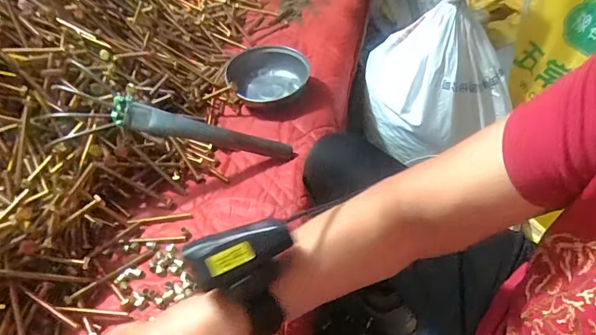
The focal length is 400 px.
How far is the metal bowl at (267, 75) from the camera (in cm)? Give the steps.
Opposite edges: (224, 75), (310, 75)
True span parallel to the image plane ≈ 15.2 cm
Apparent span = 310 - 224 = 86 px
Distance from the camera = focal length × true span / apparent span = 400 × 15.2 / 86 = 70.7 cm
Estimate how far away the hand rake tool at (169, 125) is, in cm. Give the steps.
Opposite edges: (56, 139), (295, 156)
True span parallel to the image plane ≈ 32.0 cm
Apparent span = √((295 - 56)² + (156 - 139)²) = 240 px
Distance from the camera = focal length × true span / apparent span = 400 × 32.0 / 240 = 53.3 cm
